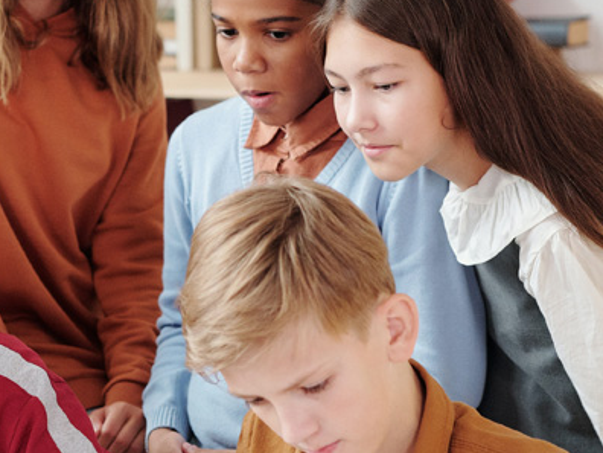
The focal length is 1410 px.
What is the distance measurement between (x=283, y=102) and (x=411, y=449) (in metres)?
0.49

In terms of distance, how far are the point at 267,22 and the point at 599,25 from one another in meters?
1.63

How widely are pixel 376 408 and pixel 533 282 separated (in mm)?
250

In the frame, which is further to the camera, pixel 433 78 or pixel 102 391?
pixel 102 391

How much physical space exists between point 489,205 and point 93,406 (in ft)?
2.16

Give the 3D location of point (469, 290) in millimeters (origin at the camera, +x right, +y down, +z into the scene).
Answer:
(176, 68, 1519)

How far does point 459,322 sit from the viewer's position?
4.96 feet

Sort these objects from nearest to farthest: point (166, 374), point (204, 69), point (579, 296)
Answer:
point (579, 296), point (166, 374), point (204, 69)

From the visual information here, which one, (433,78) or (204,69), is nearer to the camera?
(433,78)

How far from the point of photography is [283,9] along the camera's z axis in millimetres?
1593

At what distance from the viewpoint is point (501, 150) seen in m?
1.45

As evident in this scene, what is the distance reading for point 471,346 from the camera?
1.51 meters

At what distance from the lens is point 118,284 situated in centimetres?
192

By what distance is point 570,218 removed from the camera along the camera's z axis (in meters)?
1.42

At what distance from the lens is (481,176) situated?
1502mm

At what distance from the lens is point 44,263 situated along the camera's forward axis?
1876 millimetres

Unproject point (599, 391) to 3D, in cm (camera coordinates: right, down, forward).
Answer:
(29, 16, 141)

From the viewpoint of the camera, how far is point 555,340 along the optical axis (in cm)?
143

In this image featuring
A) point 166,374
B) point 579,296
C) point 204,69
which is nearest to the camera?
point 579,296

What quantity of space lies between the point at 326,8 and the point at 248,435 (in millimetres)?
451

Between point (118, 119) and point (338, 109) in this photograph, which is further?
point (118, 119)

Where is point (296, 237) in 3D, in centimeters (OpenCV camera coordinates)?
(-1, 1, 125)

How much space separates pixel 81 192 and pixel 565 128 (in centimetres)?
69
